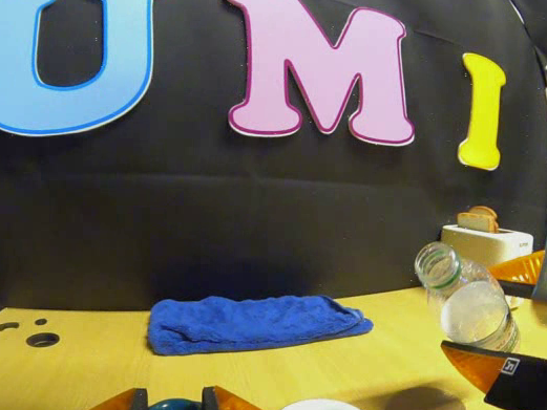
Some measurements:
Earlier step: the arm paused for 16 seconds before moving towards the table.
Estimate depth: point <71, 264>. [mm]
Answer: 473 mm
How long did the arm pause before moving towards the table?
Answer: The arm paused for 16 seconds.
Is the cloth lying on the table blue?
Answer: Yes, the cloth on the table is blue.
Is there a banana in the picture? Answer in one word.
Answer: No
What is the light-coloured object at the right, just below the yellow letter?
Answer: A toy toaster with bread
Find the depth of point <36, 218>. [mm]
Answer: 426 mm
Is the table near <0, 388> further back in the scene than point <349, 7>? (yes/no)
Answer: no
